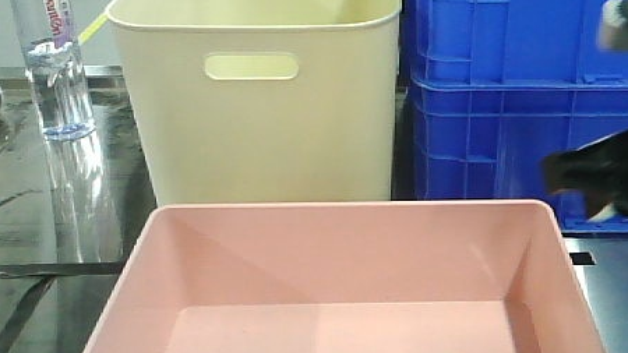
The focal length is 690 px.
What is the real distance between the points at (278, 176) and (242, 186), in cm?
3.5
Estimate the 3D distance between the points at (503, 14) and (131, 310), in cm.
36.7
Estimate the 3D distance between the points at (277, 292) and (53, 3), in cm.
43.9
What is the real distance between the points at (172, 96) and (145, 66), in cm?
3.3
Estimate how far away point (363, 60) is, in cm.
57.6
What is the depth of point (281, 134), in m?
0.603
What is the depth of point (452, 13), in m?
0.585
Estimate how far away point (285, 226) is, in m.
0.563
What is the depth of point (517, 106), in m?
0.623
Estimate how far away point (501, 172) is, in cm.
65.4
